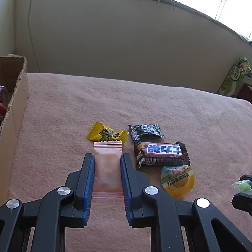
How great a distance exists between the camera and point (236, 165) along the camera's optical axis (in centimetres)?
24.5

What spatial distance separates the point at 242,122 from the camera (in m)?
0.351

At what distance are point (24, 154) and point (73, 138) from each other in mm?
65

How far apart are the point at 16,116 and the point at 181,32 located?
2.448 ft

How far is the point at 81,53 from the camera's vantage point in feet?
2.082

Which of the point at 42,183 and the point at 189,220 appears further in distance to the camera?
the point at 42,183

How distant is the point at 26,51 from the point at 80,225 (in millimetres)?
729

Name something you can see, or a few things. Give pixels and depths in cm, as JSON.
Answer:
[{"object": "open cardboard box", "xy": [12, 130], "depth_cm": 14.4}, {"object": "pink tablecloth", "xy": [207, 119], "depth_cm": 31.1}, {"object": "yellow jelly cup", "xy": [178, 179], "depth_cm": 18.5}, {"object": "black packet", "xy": [147, 131], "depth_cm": 23.3}, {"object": "green bag", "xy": [234, 78], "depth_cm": 84.9}, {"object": "pink snack packet", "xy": [107, 174], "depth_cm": 11.6}]

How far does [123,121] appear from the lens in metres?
0.247

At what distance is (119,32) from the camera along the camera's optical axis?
0.606 meters

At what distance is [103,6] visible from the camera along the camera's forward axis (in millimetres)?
515

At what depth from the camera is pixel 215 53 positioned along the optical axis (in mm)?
766

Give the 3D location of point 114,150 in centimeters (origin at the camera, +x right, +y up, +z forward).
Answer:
(-0.9, -1.9, 12.8)

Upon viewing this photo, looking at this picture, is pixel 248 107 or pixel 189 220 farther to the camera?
pixel 248 107

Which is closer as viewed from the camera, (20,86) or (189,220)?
(189,220)

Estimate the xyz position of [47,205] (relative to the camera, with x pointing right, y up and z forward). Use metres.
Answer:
(-0.035, -0.038, 0.066)

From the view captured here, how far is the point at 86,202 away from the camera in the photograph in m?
0.074

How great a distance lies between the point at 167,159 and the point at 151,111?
106 millimetres
